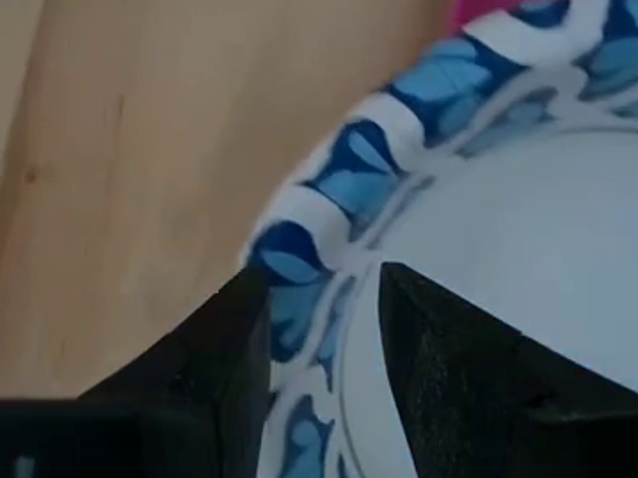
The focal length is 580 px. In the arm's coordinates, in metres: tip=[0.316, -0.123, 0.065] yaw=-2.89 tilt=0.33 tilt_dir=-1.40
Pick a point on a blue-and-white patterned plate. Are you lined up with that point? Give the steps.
Blue-and-white patterned plate: pixel (589, 167)
Where the gripper would land: (332, 292)
Offset right in the image ≈ 0.072 m
Offset up in the image ≈ 0.025 m
Image right, in the arm's axes = (cos(yaw), sin(yaw)) = (cos(-2.89), sin(-2.89)) = (-0.969, -0.249)
Image up, in the arm's axes = (-sin(yaw), cos(yaw)) = (0.249, -0.969)
Move = offset right × image right + offset up × image up = 0.072 × (-0.969, -0.249) + 0.025 × (0.249, -0.969) = (-0.064, -0.042) m
Goal = tip + move = (0.316, -0.123) + (-0.064, -0.042) = (0.252, -0.165) m
Length of the move = √((-0.064)² + (-0.042)²) = 0.077 m
Lined up (within 0.02 m)? 0.077 ≥ 0.02, so no
